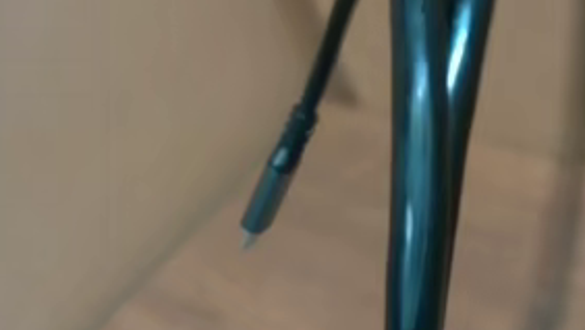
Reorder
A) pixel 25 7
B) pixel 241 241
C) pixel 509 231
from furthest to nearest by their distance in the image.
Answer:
pixel 241 241 > pixel 25 7 > pixel 509 231

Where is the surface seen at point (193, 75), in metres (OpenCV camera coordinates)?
(-0.086, -0.079, 0.652)

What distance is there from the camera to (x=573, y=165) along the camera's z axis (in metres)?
0.524

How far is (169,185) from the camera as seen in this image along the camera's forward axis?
25.74 inches

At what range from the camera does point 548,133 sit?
1.718ft

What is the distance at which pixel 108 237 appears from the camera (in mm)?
619

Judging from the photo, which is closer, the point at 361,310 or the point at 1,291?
the point at 361,310

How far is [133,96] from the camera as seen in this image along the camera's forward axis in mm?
614

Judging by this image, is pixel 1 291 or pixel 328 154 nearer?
pixel 1 291

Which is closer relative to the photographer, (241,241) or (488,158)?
(488,158)

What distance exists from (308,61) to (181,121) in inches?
5.83

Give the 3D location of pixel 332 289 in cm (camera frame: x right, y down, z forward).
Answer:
(3.3, 9.9, 53.3)

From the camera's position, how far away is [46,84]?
561 mm

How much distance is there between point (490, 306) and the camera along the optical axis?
0.460 m

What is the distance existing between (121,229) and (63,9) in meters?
0.187

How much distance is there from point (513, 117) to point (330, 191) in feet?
0.588

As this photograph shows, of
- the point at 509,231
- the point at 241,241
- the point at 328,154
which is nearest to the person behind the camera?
the point at 509,231

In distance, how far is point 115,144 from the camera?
0.609 metres

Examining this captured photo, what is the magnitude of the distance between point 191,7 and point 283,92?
13.3 cm

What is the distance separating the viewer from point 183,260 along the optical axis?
633mm

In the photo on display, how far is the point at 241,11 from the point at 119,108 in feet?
0.507

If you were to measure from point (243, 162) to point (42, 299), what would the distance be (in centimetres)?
22.6

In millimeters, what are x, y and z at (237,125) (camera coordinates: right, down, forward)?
(-51, -37, 695)
